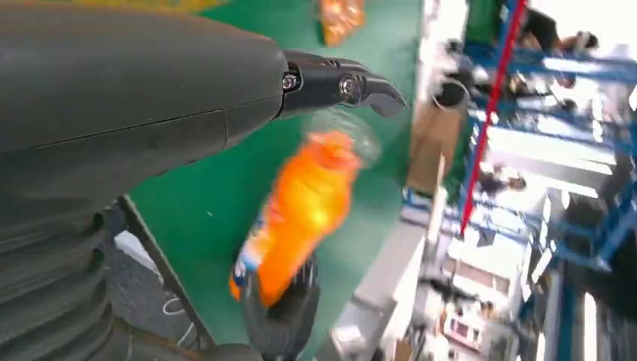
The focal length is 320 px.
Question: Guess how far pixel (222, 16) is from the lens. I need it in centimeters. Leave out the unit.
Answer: 31.4

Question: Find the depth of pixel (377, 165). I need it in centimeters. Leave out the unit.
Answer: 80.7

